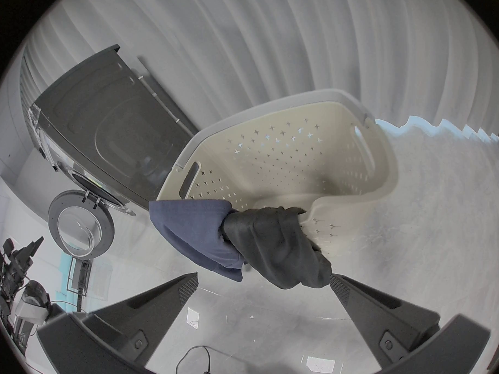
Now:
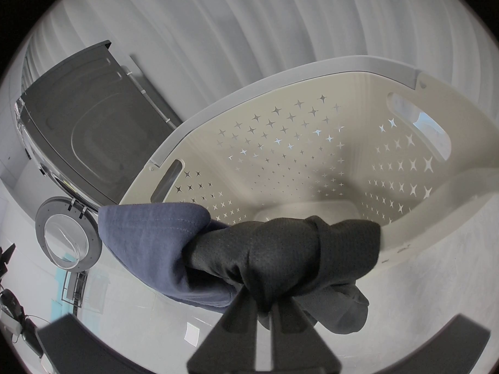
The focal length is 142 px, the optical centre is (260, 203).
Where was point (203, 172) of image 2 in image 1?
[214, 171]
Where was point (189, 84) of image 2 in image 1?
[194, 85]
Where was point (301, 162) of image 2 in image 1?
[291, 164]
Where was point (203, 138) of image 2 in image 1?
[214, 144]
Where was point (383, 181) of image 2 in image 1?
[348, 183]
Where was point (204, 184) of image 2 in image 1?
[215, 180]
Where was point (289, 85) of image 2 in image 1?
[281, 110]
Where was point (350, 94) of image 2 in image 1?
[327, 118]
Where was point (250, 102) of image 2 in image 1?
[252, 121]
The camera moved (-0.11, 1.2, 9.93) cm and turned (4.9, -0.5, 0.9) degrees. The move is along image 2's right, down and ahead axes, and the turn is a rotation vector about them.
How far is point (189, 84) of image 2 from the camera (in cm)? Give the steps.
Same point in image 1: (194, 85)
Lens distortion: too large to triangulate
Estimated depth: about 47.9 cm
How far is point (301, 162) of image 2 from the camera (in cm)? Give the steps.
Same point in image 1: (291, 164)
Lens distortion: small
Without the rotation = (291, 164) rotated by (-4.9, 0.5, -0.9) degrees = (291, 176)
Shift in y = 176 - 162 = 14 px
Pixels from centre = 176 - 203 = -27 px
Depth = (focal length * move down - pixels from centre * move ahead) / shift = (142 * 1.2 - (-27) * 9.93) / 14 = (170.4 - (-268.11)) / 14 = 438.51 / 14 = 31.3 cm
